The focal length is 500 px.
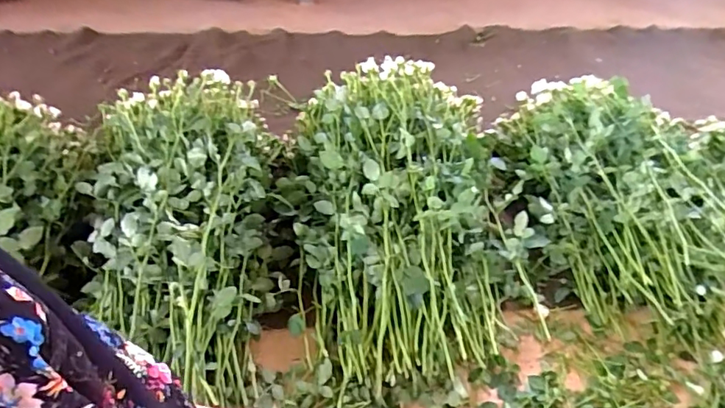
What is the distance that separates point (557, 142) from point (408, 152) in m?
0.368

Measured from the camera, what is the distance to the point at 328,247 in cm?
84.3

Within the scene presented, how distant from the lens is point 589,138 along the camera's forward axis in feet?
3.161

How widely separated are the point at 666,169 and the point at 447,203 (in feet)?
1.461

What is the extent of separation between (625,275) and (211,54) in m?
1.252

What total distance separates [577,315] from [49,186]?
37.50 inches

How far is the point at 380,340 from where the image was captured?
0.776 m

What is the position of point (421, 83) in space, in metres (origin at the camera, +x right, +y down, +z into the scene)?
(0.118, -0.244, 1.016)

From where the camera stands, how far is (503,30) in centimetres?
165.5

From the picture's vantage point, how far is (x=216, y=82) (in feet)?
3.113

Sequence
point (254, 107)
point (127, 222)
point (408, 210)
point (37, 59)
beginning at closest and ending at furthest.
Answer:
point (127, 222), point (408, 210), point (254, 107), point (37, 59)

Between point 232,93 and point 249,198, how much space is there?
0.230 meters

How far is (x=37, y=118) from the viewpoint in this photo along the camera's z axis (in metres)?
0.906

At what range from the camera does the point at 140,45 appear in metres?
1.432

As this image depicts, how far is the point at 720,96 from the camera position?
1439 mm

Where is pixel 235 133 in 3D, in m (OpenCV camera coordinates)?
(-0.232, -0.128, 0.902)

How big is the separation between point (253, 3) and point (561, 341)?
146.1cm

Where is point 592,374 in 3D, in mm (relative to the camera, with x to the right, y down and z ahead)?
(366, 272, 815)

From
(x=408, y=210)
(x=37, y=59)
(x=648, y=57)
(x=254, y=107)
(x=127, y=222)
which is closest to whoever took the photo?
(x=127, y=222)

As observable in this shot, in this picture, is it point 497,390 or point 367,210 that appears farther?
point 367,210

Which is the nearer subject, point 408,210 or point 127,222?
point 127,222

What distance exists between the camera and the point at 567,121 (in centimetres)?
105.0

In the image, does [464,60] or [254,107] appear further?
[464,60]
